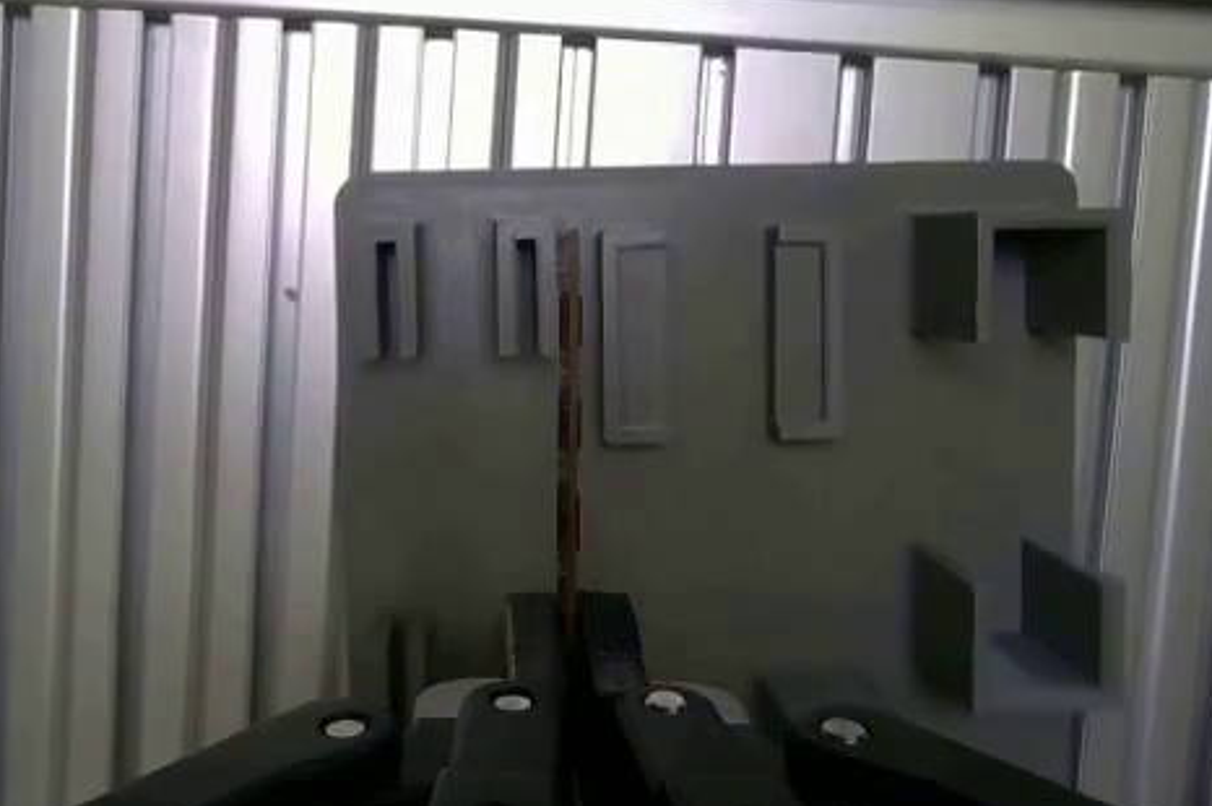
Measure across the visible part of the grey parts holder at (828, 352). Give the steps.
True span ≈ 20.7 cm
Edges: (336, 463), (1070, 470)
Apparent span = √((1070 − 336)² + (470 − 463)²) = 734 px
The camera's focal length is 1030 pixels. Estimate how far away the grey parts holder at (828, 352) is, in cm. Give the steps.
Distance = focal length × true span ÷ apparent span = 1030 × 20.7 ÷ 734 = 29.0 cm
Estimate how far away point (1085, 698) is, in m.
0.255
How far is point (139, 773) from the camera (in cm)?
29.9
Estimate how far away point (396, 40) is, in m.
0.289
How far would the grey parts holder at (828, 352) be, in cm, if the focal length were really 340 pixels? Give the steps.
Distance = focal length × true span ÷ apparent span = 340 × 20.7 ÷ 734 = 9.6 cm
